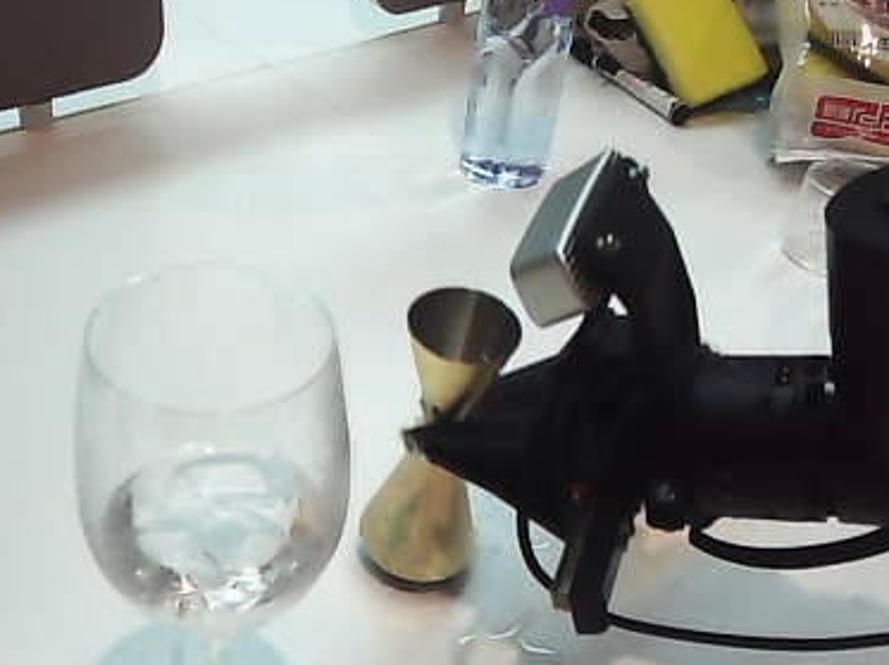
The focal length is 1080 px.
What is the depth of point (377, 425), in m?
0.555
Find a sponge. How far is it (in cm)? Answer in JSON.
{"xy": [687, 15], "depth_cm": 84.5}
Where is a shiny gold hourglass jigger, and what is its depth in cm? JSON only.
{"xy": [463, 330], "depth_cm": 41.1}
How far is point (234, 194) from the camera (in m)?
0.724
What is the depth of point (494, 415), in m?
0.406
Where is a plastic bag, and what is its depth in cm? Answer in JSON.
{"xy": [861, 86], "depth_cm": 75.0}
